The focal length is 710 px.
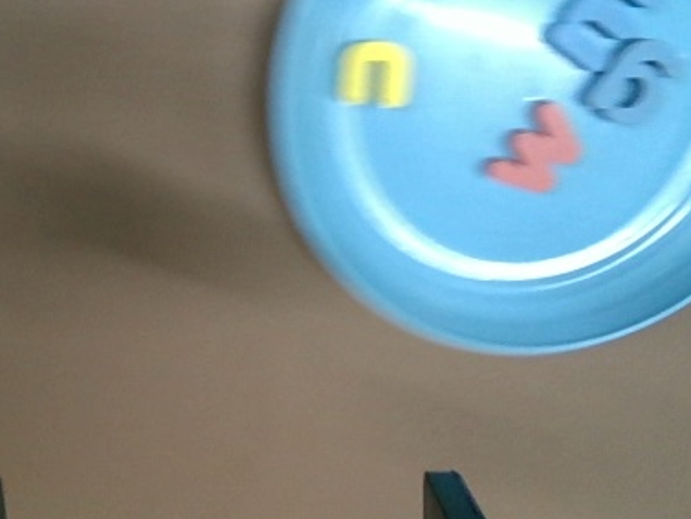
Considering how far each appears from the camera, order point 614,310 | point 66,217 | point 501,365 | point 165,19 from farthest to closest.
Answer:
point 501,365 > point 614,310 > point 66,217 > point 165,19

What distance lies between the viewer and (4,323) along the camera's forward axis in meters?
0.285

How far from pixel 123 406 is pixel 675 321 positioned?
24.0 cm

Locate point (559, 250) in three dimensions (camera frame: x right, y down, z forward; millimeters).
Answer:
(84, -4, 294)

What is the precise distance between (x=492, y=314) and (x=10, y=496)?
9.07 inches

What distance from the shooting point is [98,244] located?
27.8 centimetres

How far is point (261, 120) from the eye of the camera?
26.8 centimetres

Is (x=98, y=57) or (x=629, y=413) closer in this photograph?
(x=98, y=57)

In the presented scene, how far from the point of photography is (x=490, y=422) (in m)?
0.328

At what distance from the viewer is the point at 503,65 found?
268 millimetres

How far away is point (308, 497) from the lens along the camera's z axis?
332 millimetres

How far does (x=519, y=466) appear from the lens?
0.338 m

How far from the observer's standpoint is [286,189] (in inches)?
10.08

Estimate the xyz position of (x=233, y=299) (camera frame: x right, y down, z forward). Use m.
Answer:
(-0.047, 0.017, 0.293)

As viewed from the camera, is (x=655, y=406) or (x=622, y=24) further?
(x=655, y=406)

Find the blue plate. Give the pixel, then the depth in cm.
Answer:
[405, 277], 28.4 cm

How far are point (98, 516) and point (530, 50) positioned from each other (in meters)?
0.274

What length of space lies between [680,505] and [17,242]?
1.057ft
